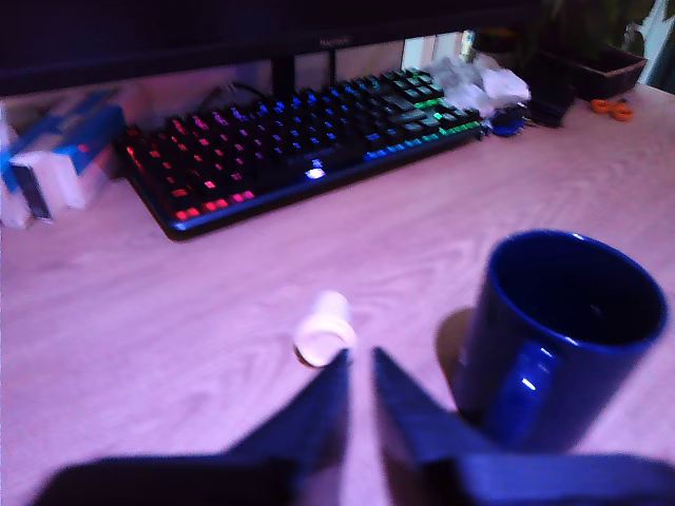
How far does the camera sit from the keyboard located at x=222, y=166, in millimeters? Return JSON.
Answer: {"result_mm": 398}
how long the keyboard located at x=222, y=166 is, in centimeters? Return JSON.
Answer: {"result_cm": 35.1}
